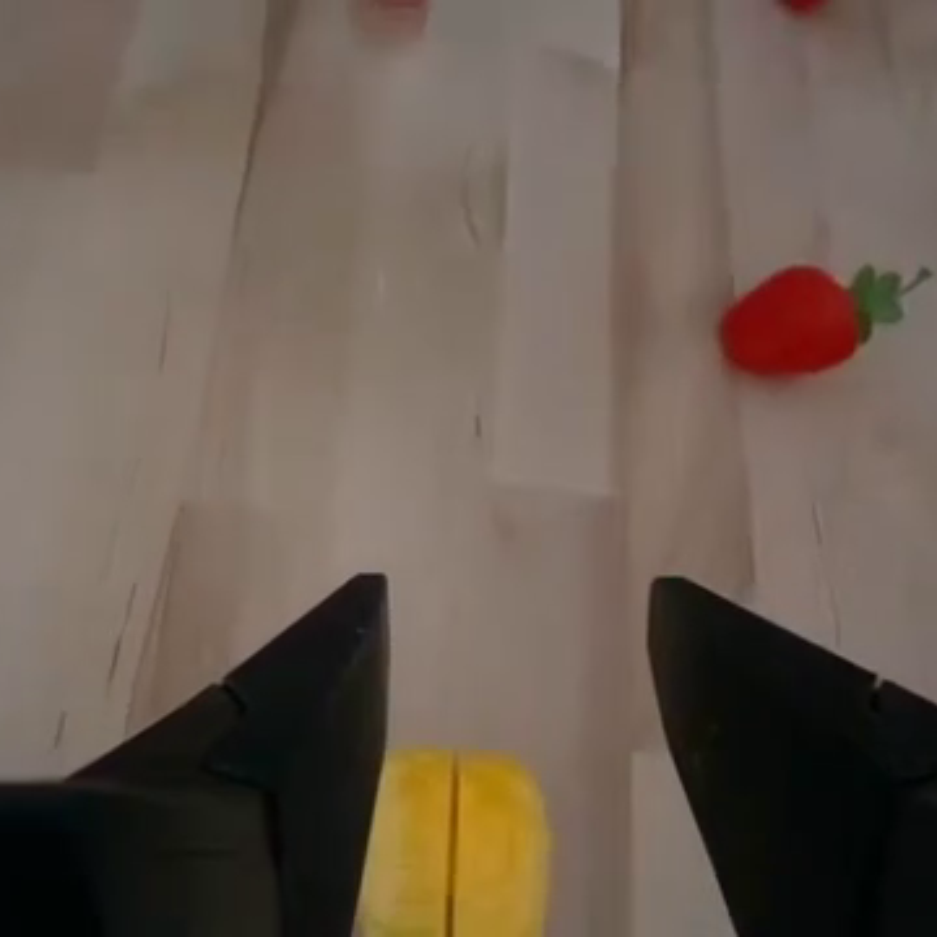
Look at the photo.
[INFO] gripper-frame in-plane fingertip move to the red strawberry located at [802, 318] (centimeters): right by 11.3, up by 0.8
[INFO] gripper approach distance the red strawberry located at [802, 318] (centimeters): 19.5
